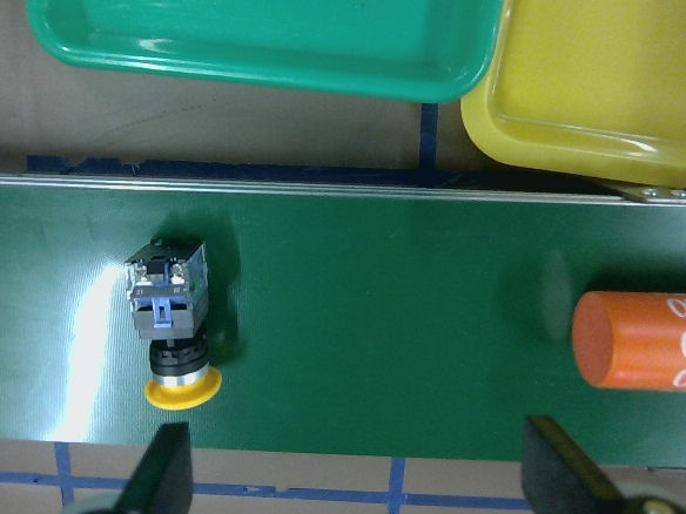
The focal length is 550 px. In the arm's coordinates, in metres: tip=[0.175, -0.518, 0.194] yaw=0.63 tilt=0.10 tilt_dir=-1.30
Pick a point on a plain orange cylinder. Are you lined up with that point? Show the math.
Plain orange cylinder: at (630, 335)
Where the gripper would land: (344, 296)
Error right in the image ≈ 0.132 m
Error up in the image ≈ -0.011 m
Image right, in the arm's axes = (cos(yaw), sin(yaw)) = (cos(0.63), sin(0.63)) = (0.808, 0.589)
Image up, in the arm's axes = (-sin(yaw), cos(yaw)) = (-0.589, 0.808)
Move = error right · image right + error up · image up = 0.132 · (0.808, 0.589) + (-0.011) · (-0.589, 0.808) = (0.113, 0.069) m
New position = tip + move = (0.175, -0.518) + (0.113, 0.069) = (0.288, -0.449) m
Length of the move = √(0.113² + 0.069²) = 0.132 m
Lined up (within 0.02 m)? 0.132 ≥ 0.02, so no
